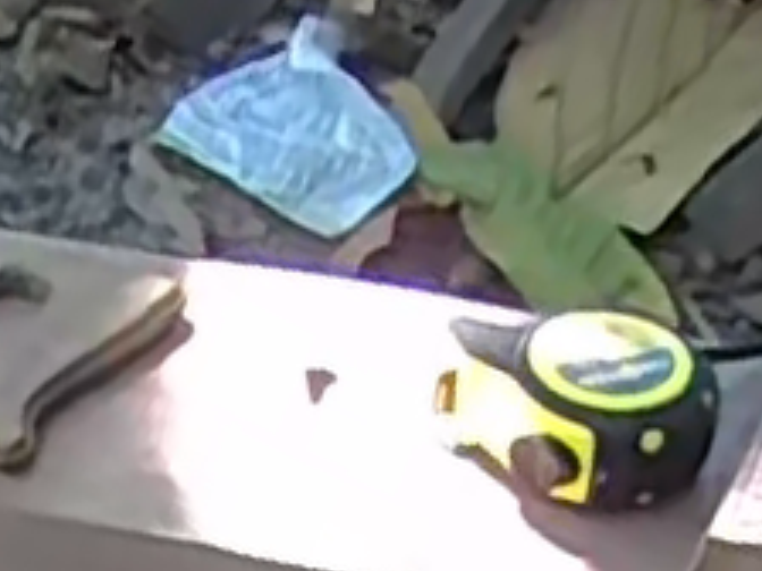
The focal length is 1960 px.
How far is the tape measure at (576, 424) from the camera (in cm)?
75.3
